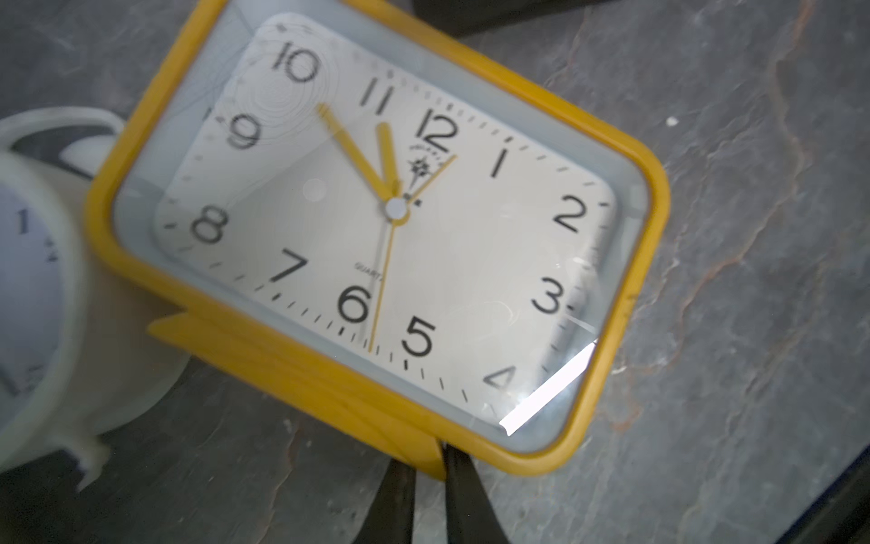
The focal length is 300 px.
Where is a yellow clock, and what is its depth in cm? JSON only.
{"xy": [394, 227], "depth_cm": 9.5}
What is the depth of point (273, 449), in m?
0.115
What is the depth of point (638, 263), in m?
0.093
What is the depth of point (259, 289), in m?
0.088
